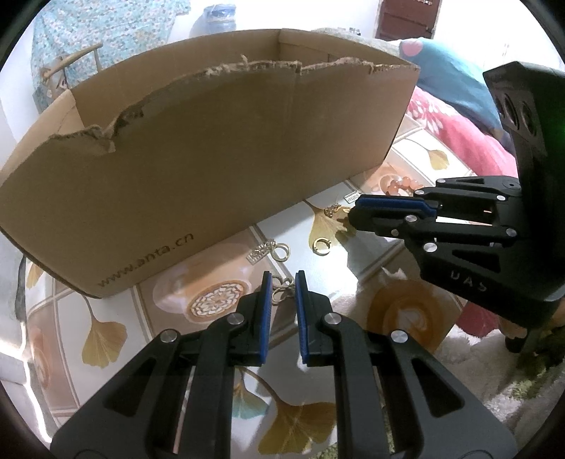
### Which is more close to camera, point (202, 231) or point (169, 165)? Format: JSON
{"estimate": "point (169, 165)"}

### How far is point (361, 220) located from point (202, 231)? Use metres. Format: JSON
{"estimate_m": 0.104}

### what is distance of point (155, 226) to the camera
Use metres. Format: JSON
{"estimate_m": 0.098}

